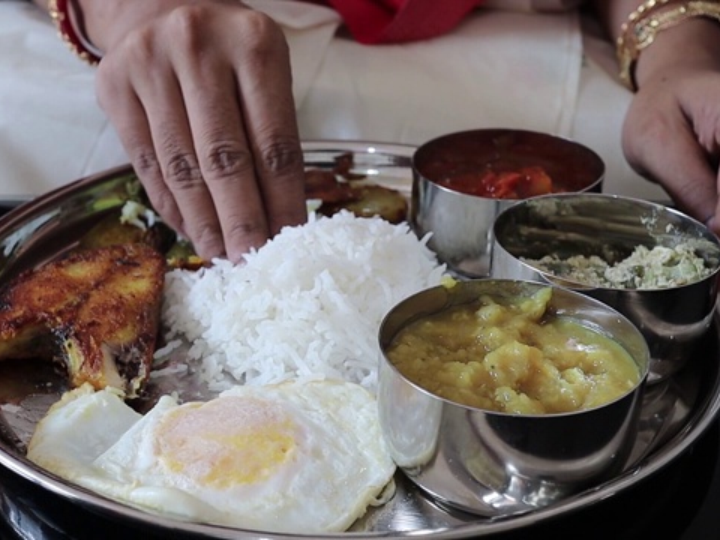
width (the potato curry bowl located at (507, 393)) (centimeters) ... 9
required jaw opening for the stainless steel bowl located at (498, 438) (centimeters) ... 9
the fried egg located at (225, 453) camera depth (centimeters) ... 52
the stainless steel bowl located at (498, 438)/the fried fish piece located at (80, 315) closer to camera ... stainless steel bowl
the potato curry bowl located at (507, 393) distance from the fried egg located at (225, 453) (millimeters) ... 100
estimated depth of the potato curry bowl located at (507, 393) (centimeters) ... 51
